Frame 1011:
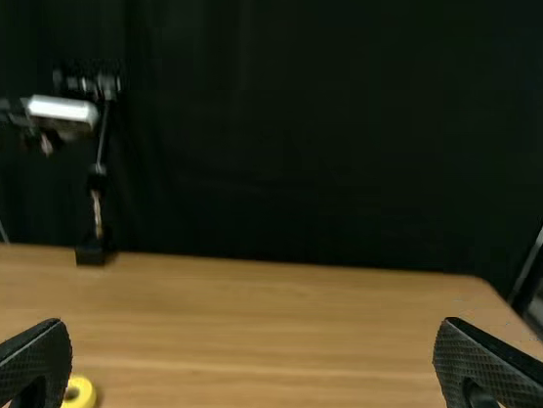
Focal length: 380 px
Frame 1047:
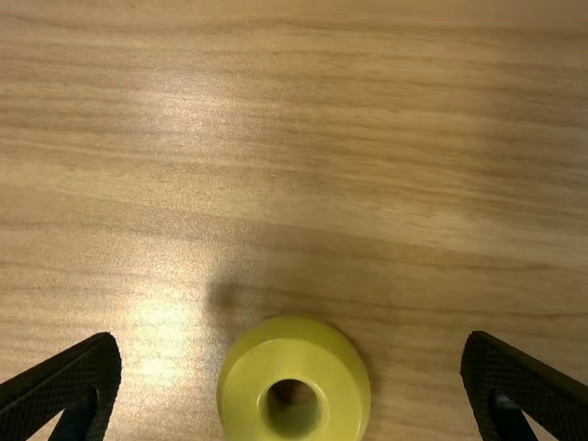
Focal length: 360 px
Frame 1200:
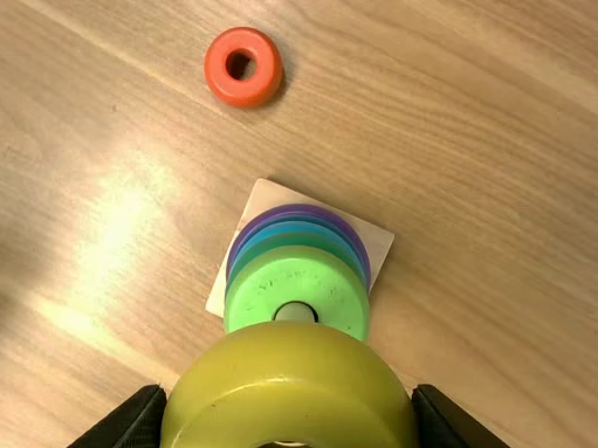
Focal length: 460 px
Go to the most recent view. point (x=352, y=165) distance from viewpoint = 27.3 cm
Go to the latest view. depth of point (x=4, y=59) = 27.5 cm
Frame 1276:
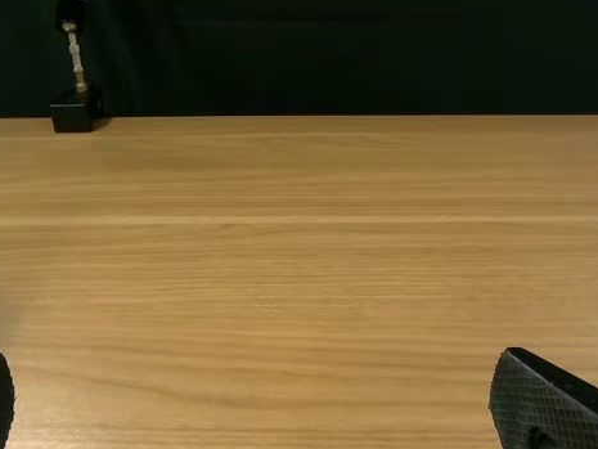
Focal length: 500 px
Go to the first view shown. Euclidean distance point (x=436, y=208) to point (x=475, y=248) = 13.5 cm
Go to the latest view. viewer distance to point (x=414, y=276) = 36.9 cm
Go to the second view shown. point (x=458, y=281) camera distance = 11.9 cm
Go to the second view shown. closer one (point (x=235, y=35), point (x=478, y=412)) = point (x=478, y=412)
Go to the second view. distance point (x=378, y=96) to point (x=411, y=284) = 6.5 cm
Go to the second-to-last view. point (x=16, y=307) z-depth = 28.5 cm
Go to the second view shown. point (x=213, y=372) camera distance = 12.8 cm
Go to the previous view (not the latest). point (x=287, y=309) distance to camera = 15.4 cm
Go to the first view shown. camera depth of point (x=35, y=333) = 8.0 cm
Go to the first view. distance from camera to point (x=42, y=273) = 58.3 cm
